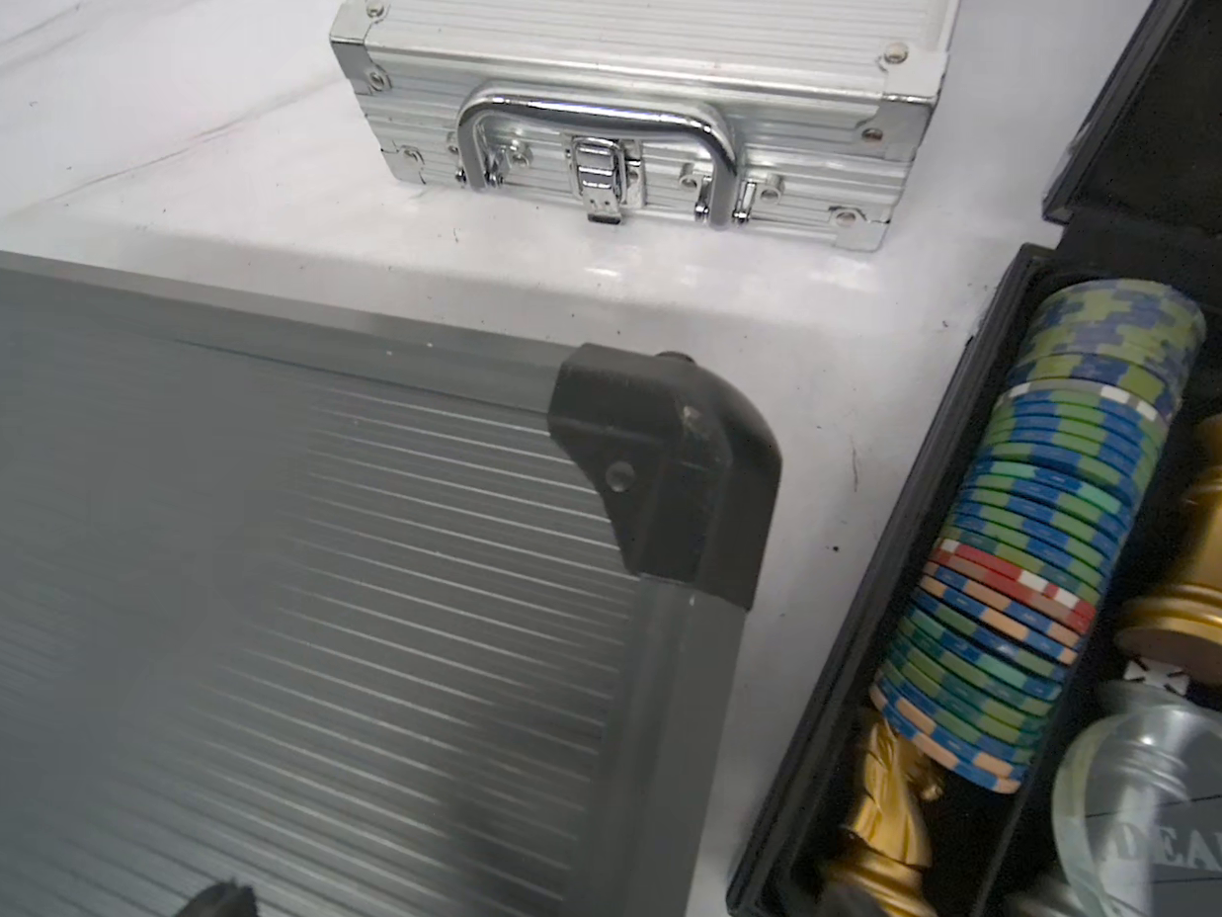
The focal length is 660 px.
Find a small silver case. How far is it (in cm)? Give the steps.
Location: (649, 55)
Opposite edges: (358, 102), (936, 102)
Span in the image = 936 - 358 = 578 px
Real span ≈ 20.4 cm
Distance = focal length · real span / span in the image = 660 · 20.4 / 578 = 23.3 cm
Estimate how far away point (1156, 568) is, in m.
0.190
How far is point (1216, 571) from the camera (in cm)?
17.3
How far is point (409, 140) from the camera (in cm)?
27.3
